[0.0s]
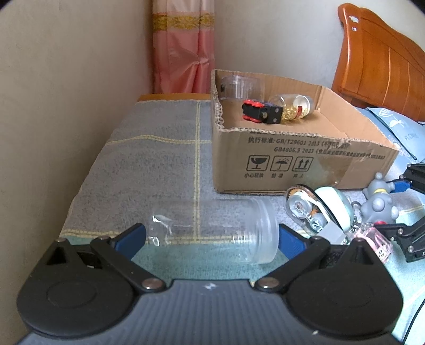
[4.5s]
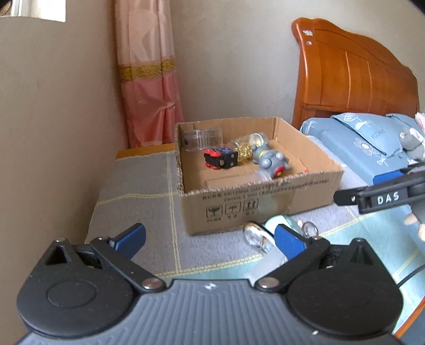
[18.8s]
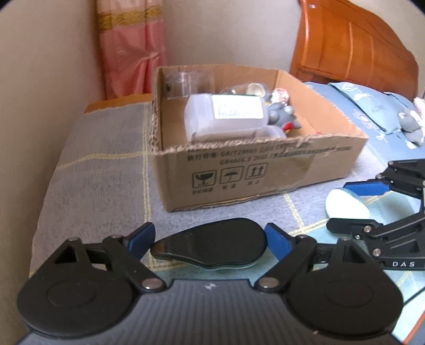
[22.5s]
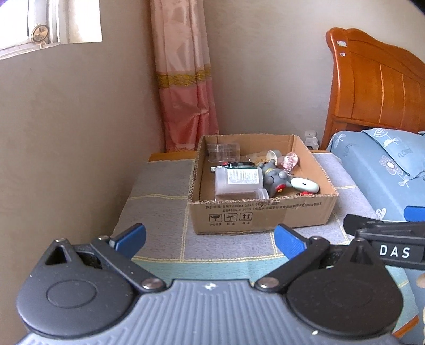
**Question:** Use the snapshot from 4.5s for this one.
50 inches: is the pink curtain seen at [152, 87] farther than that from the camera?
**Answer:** no

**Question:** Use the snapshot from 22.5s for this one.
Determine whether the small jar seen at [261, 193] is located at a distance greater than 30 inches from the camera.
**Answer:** no

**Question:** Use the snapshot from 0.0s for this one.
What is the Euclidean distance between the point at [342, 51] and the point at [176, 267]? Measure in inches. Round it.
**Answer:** approx. 45 inches

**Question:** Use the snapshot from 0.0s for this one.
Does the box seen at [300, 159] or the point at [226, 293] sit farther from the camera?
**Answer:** the box seen at [300, 159]

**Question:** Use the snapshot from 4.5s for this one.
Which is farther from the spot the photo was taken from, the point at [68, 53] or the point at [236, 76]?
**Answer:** the point at [236, 76]

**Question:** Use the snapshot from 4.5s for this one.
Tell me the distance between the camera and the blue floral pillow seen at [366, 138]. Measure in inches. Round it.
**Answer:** approx. 30 inches

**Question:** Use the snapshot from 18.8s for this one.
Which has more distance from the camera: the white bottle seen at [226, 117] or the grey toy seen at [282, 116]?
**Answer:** the grey toy

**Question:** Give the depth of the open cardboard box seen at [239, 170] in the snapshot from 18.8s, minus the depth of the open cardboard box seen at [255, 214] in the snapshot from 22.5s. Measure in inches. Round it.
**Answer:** -5 inches

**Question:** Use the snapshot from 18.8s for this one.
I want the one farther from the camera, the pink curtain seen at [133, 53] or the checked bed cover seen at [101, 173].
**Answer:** the pink curtain

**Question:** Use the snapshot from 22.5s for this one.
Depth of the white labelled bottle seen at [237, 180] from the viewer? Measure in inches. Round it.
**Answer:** approx. 13 inches

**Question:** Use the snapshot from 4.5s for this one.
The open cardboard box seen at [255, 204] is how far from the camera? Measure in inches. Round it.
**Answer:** approx. 10 inches

